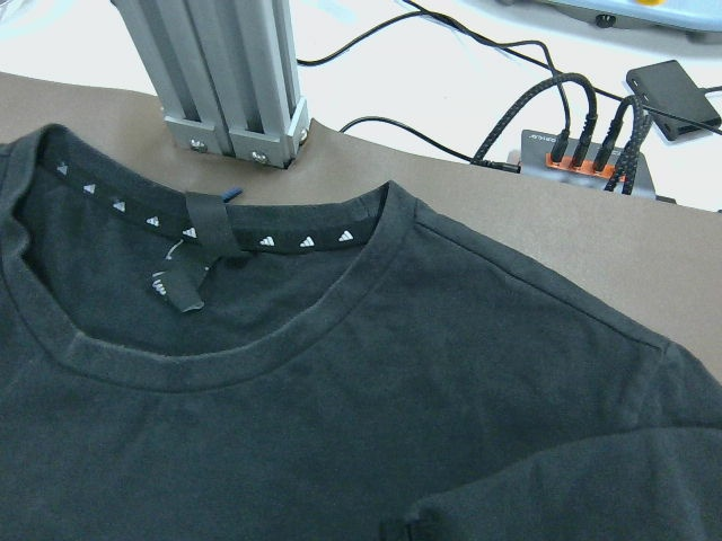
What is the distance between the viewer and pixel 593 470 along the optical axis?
8.24 inches

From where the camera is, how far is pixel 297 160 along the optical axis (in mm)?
272

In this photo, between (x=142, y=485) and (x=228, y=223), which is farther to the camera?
(x=228, y=223)

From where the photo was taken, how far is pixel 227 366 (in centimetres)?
22.6

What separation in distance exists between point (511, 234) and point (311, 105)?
24.3cm

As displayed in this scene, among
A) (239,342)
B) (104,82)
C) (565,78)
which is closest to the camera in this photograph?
(239,342)

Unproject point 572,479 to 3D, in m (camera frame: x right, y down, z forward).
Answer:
(0.084, 0.084, 0.208)

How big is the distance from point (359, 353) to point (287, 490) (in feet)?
0.207

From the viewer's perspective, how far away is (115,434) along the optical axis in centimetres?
21.5

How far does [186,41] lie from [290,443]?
0.554ft

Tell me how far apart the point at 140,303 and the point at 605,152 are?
0.312 metres

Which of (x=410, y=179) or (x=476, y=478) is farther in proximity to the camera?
(x=410, y=179)

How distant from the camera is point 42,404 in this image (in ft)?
0.720

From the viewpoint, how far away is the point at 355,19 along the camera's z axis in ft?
1.584

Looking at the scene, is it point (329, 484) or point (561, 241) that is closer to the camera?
point (329, 484)

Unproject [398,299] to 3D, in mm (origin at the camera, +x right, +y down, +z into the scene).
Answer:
(17, 14, 242)

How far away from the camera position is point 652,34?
0.478m

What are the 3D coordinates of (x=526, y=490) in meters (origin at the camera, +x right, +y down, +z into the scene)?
(0.065, 0.088, 0.206)

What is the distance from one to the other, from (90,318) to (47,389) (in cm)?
3.4

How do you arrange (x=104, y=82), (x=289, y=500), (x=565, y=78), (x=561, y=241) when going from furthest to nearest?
(x=104, y=82) > (x=565, y=78) > (x=561, y=241) > (x=289, y=500)

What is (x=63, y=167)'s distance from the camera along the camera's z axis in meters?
0.270

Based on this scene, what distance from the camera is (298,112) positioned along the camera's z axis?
25.9 cm

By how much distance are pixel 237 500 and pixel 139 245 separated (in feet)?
0.420
